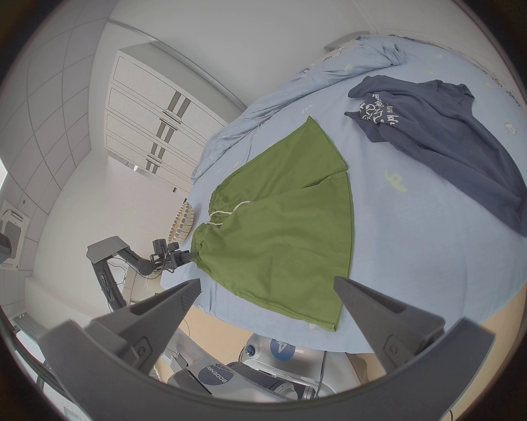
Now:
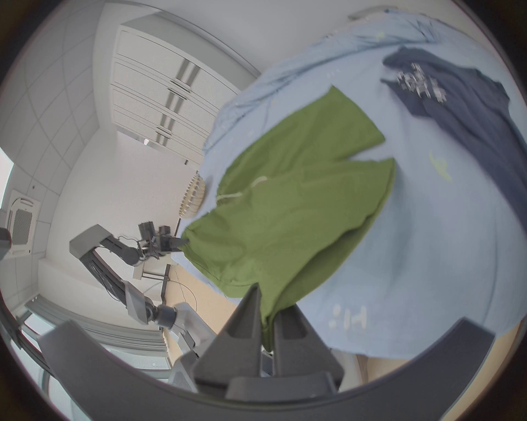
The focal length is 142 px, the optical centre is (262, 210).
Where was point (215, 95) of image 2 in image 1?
[204, 127]
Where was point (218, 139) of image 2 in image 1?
[206, 169]
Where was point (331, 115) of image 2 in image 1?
[304, 147]
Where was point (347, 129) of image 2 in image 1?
[317, 159]
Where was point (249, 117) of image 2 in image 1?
[235, 149]
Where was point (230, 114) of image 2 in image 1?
[218, 146]
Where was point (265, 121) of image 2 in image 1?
[249, 153]
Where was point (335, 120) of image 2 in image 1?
[307, 152]
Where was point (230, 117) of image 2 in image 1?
[218, 148]
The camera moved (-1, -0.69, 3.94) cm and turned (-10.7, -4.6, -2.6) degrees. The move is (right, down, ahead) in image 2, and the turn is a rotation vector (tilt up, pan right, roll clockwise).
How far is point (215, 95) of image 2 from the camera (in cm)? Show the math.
Match in image 1: (204, 127)
Lens distortion: too large to triangulate
Depth by eye: about 112.5 cm
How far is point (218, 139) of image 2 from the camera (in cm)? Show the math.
Match in image 1: (206, 169)
Lens distortion: too large to triangulate
Depth by eye: about 104.2 cm
